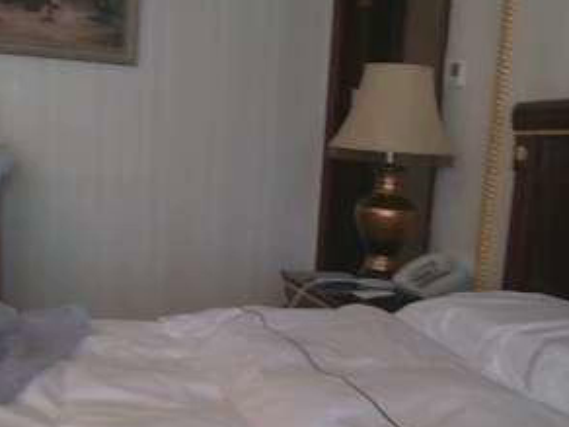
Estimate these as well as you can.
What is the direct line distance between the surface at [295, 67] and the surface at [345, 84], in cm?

~26.9 cm

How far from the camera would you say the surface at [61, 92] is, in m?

~3.582 m

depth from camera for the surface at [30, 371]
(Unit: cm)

~127.4 cm

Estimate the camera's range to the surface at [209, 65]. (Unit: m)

~3.777 m

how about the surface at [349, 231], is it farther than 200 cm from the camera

yes

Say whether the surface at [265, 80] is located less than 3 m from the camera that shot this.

no

